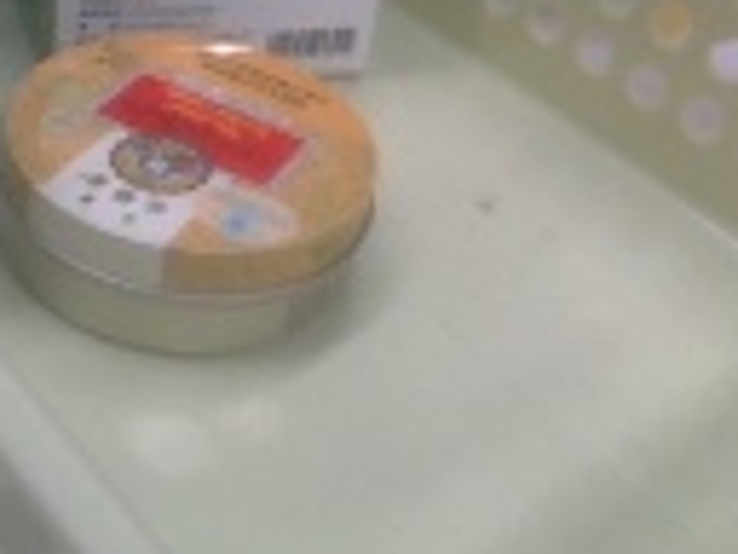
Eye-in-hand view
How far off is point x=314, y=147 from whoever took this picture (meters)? 0.233 m
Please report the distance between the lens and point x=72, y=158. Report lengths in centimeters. 21.7 cm
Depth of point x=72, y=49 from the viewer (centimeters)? 26.2 cm
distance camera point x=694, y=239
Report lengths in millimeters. 278 mm
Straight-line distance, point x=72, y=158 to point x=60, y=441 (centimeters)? 12.9 cm
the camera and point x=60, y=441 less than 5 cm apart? no
